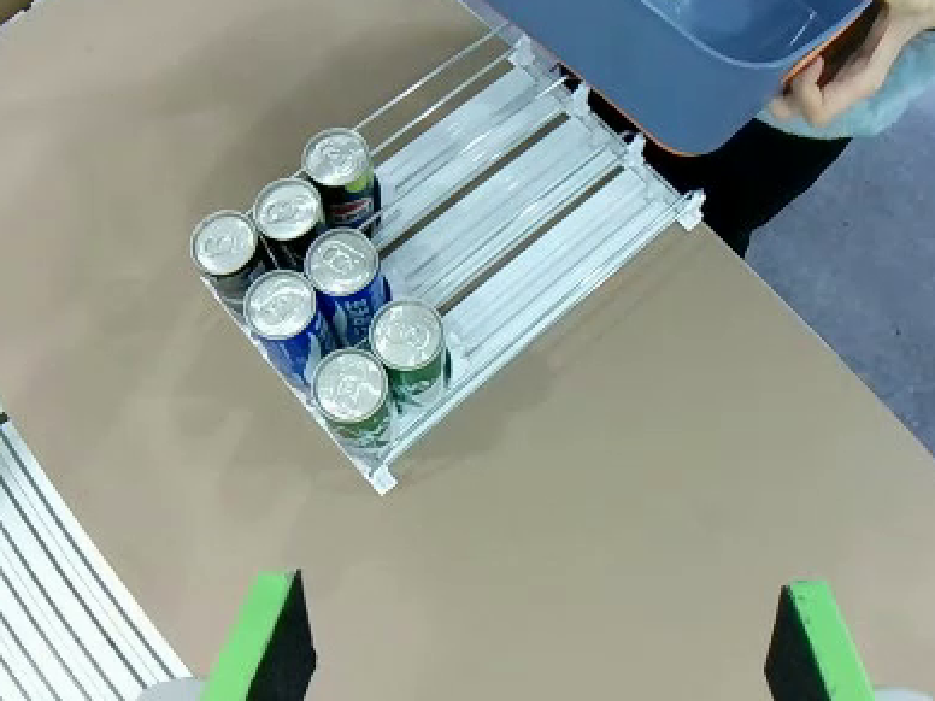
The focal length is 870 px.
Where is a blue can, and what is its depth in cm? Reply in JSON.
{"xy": [343, 268], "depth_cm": 59.6}
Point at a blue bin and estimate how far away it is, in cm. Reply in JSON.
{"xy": [685, 44], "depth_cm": 44.0}
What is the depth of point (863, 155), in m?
1.862
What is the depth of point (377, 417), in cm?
58.5
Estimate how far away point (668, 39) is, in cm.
44.7
